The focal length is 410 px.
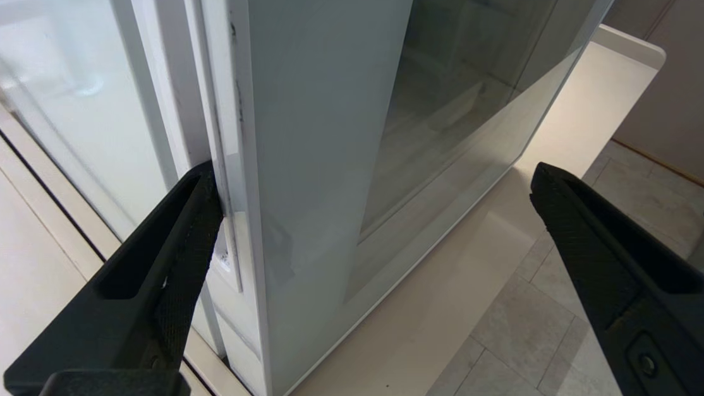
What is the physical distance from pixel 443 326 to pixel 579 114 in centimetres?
41.9

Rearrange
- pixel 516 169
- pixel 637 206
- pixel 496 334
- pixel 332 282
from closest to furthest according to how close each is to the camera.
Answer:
pixel 332 282 → pixel 516 169 → pixel 496 334 → pixel 637 206

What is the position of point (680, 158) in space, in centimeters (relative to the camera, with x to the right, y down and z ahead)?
(138.9, -16.6, 173.6)

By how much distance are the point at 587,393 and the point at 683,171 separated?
1.175 metres

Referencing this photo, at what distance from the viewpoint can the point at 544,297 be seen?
1.365 m

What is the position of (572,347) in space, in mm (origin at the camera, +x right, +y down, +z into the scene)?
(679, 461, 1267)

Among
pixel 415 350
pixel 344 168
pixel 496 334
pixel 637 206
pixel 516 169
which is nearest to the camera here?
pixel 344 168

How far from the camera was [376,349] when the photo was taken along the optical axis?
323 mm

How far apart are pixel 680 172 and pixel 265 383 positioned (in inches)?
84.67

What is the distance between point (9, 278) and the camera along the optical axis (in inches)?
12.87

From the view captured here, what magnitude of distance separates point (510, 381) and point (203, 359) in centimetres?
113.2

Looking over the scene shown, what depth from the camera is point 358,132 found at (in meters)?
0.148

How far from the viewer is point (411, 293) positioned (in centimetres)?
35.9

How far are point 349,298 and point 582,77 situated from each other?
60.6cm

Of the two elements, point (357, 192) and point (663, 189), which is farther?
point (663, 189)

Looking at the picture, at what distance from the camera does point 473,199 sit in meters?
0.413

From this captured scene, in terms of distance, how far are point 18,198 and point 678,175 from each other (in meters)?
2.323

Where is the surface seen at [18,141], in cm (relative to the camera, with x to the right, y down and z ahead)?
(-33.3, -5.6, 40.1)

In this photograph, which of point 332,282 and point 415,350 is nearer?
point 332,282

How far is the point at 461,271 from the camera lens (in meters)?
0.382

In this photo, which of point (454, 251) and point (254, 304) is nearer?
point (254, 304)

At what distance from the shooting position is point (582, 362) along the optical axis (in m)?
1.242

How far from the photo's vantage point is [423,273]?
37.4cm
